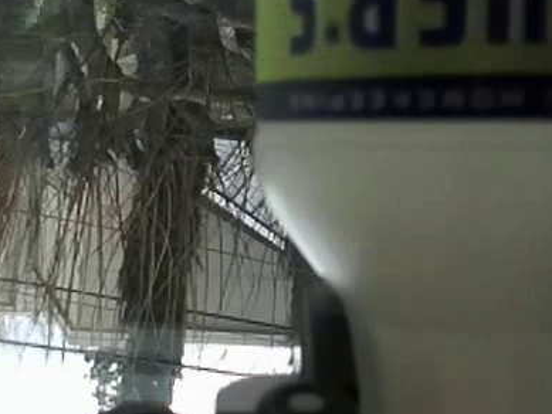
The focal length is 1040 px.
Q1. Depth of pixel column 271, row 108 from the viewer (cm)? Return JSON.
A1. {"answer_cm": 13.5}

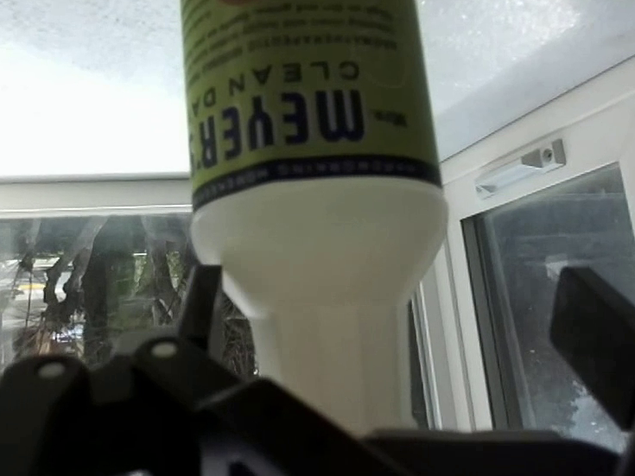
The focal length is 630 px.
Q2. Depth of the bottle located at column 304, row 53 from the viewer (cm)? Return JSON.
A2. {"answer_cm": 15.0}

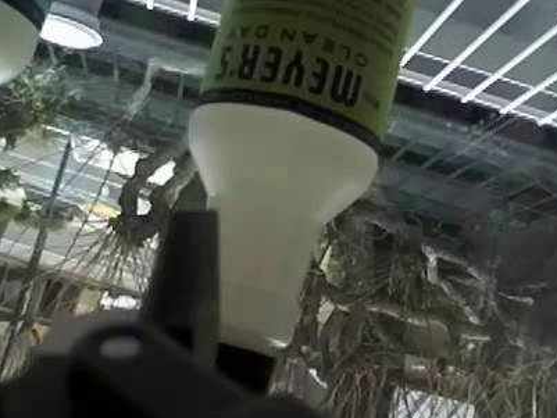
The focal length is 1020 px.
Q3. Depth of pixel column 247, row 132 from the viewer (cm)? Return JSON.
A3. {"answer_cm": 33.3}

